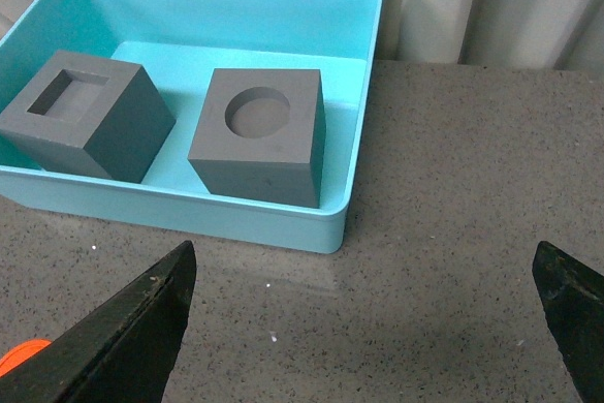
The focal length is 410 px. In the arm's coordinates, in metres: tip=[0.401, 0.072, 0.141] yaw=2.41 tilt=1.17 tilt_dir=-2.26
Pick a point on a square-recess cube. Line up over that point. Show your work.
Square-recess cube: pixel (91, 116)
Going straight down, the gripper lands at: (363, 387)
Error right in the image ≈ -0.204 m
Error up in the image ≈ 0.176 m
Image right, in the arm's axes = (cos(yaw), sin(yaw)) = (cos(2.41), sin(2.41)) = (-0.744, 0.668)
Image up, in the arm's axes = (-sin(yaw), cos(yaw)) = (-0.668, -0.744)
Move = error right × image right + error up × image up = -0.204 × (-0.744, 0.668) + 0.176 × (-0.668, -0.744) = (0.034, -0.267) m
Target = tip + move = (0.401, 0.072) + (0.034, -0.267) = (0.435, -0.195) m
Length of the move = √(0.034² + (-0.267)²) = 0.269 m
Lined up before the move (within 0.02 m)? 0.269 ≥ 0.02, so no
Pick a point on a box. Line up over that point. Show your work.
Box: pixel (185, 21)
Going straight down, the gripper lands at: (363, 387)
Error right in the image ≈ -0.174 m
Error up in the image ≈ 0.341 m
Image right, in the arm's axes = (cos(yaw), sin(yaw)) = (cos(2.41), sin(2.41)) = (-0.744, 0.668)
Image up, in the arm's axes = (-sin(yaw), cos(yaw)) = (-0.668, -0.744)
Move = error right × image right + error up × image up = -0.174 × (-0.744, 0.668) + 0.341 × (-0.668, -0.744) = (-0.098, -0.370) m
Target = tip + move = (0.401, 0.072) + (-0.098, -0.370) = (0.303, -0.298) m
Length of the move = √((-0.098)² + (-0.370)²) = 0.383 m
Lined up before the move (within 0.02 m)? 0.383 ≥ 0.02, so no
